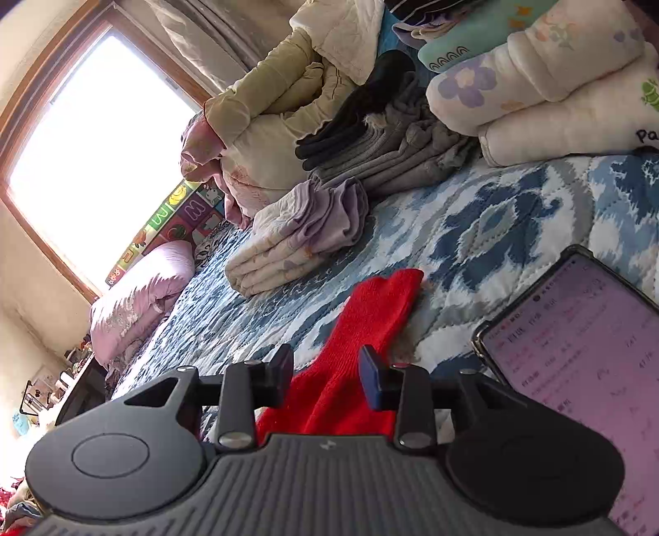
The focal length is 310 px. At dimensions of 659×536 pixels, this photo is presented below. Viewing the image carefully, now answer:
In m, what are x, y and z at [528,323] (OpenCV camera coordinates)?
(0.094, 0.020, 0.118)

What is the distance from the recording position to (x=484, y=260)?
0.174 metres

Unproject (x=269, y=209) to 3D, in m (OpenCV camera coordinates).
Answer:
(-0.089, -0.110, 0.476)

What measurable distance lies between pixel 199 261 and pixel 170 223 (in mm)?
307

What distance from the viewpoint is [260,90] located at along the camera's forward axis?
65.4cm

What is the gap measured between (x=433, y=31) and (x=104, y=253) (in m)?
2.179

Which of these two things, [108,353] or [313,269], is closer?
[313,269]

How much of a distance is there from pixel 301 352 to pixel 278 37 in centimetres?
192.7

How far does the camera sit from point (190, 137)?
670mm

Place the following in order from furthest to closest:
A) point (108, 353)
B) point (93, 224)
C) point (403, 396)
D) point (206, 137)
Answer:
point (93, 224) → point (108, 353) → point (206, 137) → point (403, 396)

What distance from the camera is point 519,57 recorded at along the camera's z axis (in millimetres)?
137

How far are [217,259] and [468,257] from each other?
1.120 meters

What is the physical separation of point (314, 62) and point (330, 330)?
2.495ft

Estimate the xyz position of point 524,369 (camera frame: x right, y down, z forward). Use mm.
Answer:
(83, 38, 105)

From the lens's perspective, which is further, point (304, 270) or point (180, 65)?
point (180, 65)

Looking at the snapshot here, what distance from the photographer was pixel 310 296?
0.329 m

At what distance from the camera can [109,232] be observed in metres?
1.655

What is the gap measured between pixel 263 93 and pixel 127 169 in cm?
146.8

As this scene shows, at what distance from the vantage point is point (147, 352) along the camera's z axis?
3.232 ft

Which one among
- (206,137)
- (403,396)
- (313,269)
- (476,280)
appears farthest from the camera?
(206,137)

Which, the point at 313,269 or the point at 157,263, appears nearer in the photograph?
the point at 313,269

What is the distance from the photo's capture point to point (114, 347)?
1210 mm

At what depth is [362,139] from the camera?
1.143 ft
